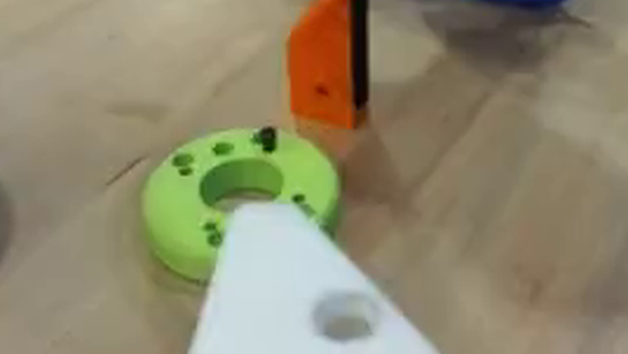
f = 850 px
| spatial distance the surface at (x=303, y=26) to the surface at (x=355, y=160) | 7.3 centimetres. |
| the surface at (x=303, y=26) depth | 43.9 centimetres. |
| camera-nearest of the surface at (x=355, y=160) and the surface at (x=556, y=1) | The surface at (x=355, y=160). |
